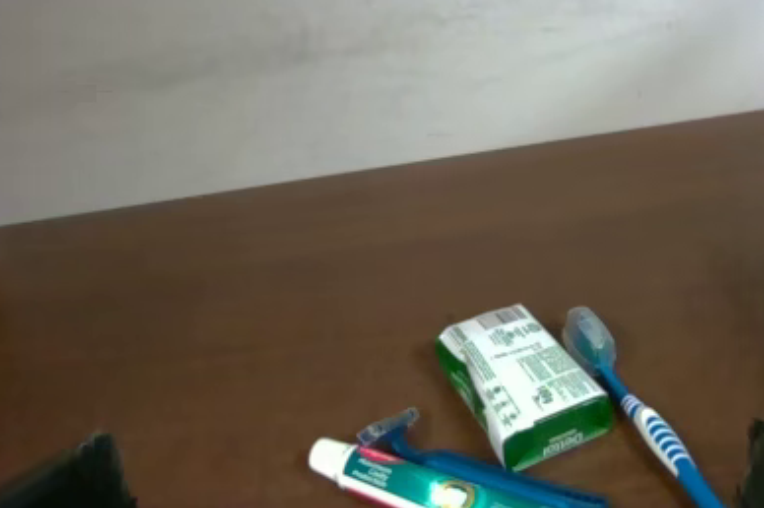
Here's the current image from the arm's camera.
To center on the blue-white toothbrush at <585, 335>, the arm must translate right.
In the gripper's forward direction, the gap from the tips to the blue-white toothbrush at <585, 335> measures 21.4 cm.
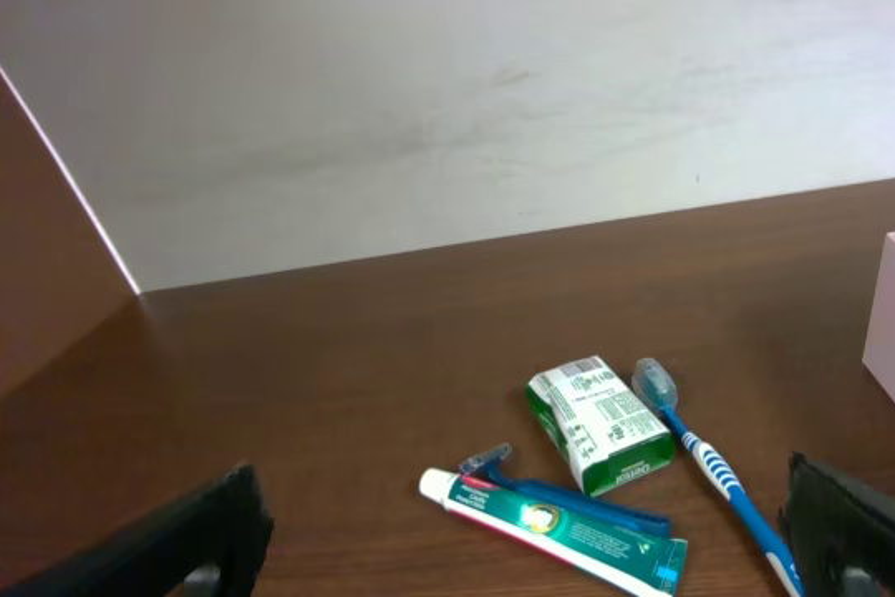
To center on the blue-white toothbrush at <652, 382>, the arm must translate right.
In the gripper's forward direction, the gap from the tips to the blue-white toothbrush at <652, 382> measures 21.4 cm.
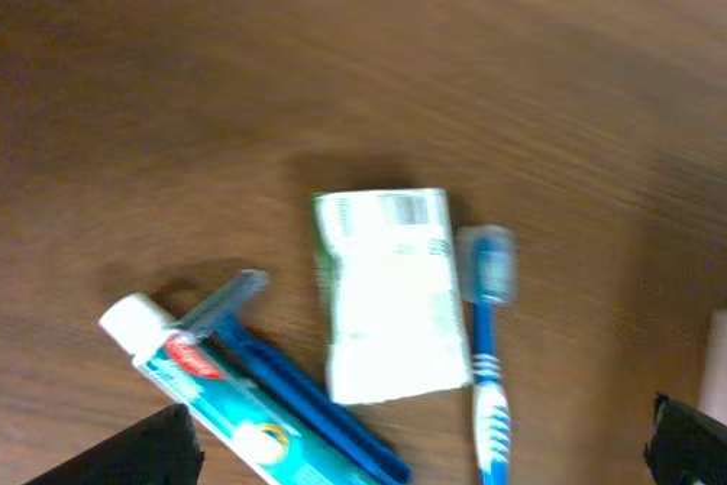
To center on the blue-white toothbrush at <487, 245>, the arm must translate right.
In the gripper's forward direction, the gap from the tips to the blue-white toothbrush at <487, 245> measures 12.9 cm.
